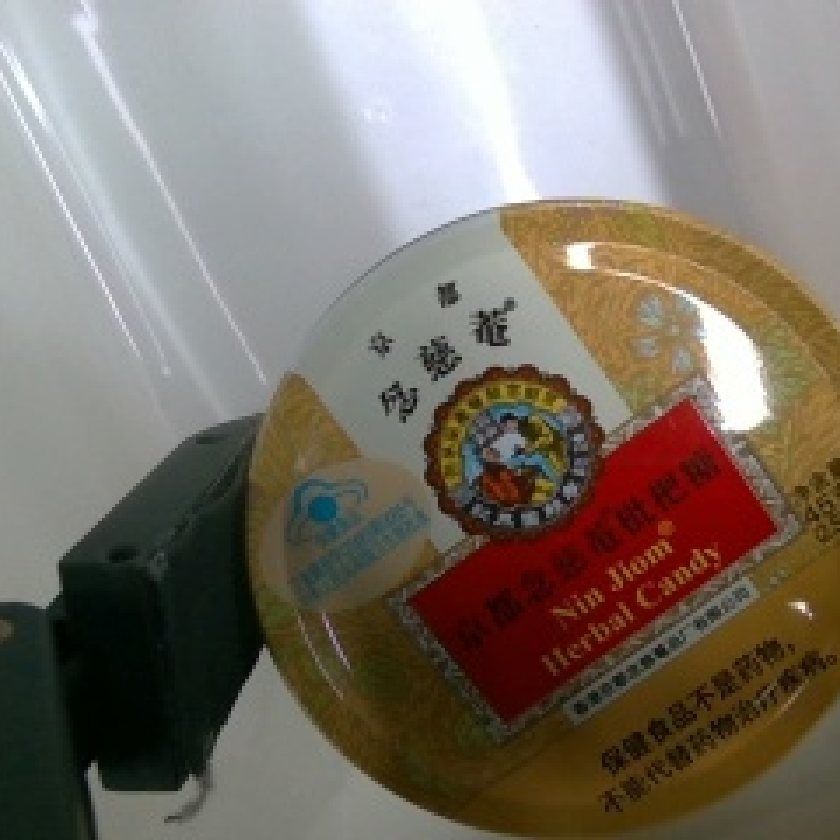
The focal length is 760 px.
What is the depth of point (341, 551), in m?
0.07
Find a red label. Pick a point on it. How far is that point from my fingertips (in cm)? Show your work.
Where the fingertips would meet: at (555, 463), depth ≈ 11.2 cm
Red label: at (554, 596), depth ≈ 7.2 cm
Ahead = object depth − fingertip depth = 7.2 − 11.2 = -4.0 cm
Right of the fingertips ≈ -0.3 cm
Down from the fingertips ≈ 1.0 cm
Total distance = √(ahead² + right² + down²) = √((-4.0)² + (-0.3)² + 1.0²) = 4.1 cm
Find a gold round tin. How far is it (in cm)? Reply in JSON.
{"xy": [575, 463], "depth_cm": 7.0}
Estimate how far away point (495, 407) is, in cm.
6.9
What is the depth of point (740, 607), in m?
0.07
